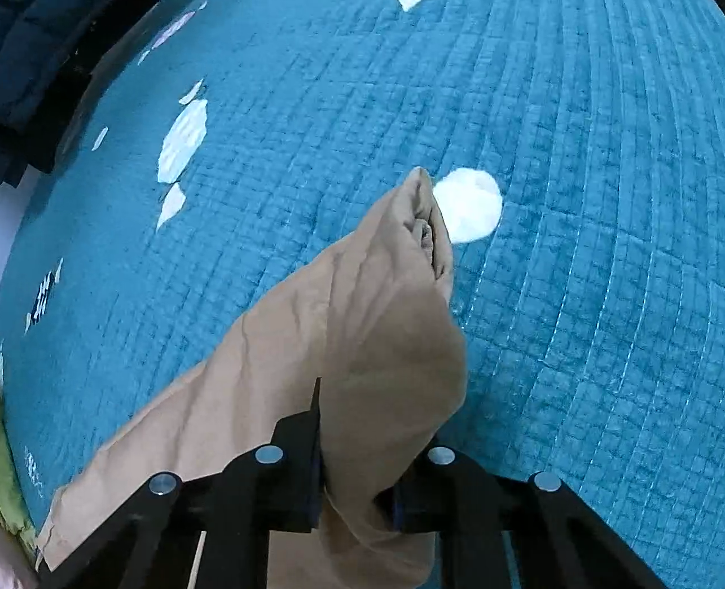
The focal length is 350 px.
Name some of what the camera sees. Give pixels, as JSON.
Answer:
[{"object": "cuff", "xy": [426, 218]}]

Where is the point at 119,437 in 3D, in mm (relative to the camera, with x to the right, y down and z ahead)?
(-170, 99, 185)

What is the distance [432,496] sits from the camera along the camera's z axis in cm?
6.6

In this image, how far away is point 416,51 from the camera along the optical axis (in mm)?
192

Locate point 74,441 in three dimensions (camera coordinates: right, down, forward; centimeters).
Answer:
(-27.2, 13.8, 22.2)

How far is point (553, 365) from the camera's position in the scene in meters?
0.119

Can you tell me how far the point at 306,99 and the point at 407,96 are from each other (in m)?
0.074

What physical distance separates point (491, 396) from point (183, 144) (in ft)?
0.996

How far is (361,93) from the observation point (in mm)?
196

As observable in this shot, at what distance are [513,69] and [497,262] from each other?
12.6 centimetres

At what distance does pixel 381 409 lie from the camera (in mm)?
79

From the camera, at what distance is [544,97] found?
0.150 metres

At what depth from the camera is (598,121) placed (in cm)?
13.5

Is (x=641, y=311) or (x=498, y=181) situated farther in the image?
(x=498, y=181)

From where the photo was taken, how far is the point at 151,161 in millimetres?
277

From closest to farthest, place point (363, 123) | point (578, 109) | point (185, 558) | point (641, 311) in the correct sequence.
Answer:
point (185, 558) < point (641, 311) < point (578, 109) < point (363, 123)

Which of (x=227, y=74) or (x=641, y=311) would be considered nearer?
(x=641, y=311)

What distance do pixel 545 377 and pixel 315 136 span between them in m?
0.181
